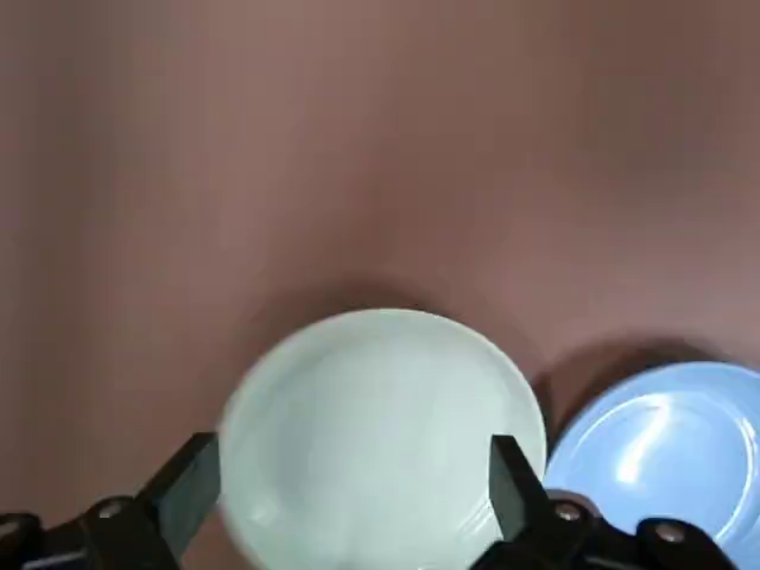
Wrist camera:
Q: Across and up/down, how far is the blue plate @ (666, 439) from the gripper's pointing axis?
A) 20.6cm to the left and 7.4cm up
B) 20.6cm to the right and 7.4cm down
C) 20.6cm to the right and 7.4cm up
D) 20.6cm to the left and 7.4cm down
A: B
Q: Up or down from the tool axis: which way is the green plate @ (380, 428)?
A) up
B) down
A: B
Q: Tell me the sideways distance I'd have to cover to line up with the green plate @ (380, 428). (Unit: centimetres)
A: 0.5cm to the right
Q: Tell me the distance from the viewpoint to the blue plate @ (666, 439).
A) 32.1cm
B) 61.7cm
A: A
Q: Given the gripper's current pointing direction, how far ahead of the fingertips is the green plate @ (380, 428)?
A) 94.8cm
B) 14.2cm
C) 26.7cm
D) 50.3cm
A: B
